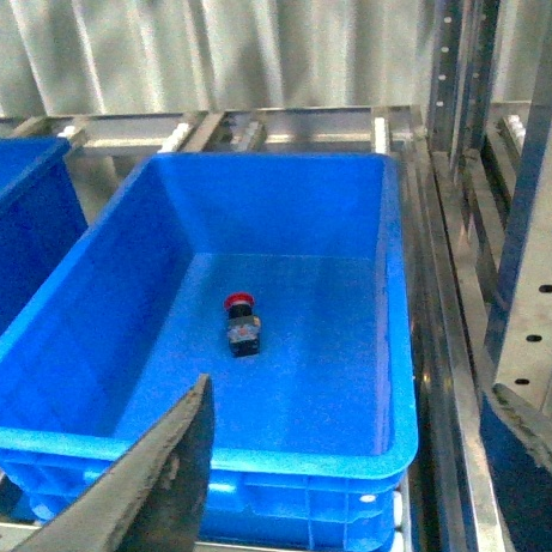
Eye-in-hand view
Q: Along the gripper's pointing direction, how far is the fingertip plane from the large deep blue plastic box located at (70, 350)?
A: 29.6 cm.
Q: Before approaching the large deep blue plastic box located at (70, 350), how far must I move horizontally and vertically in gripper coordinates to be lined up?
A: 23.9 cm to the left / 21.0 cm down.
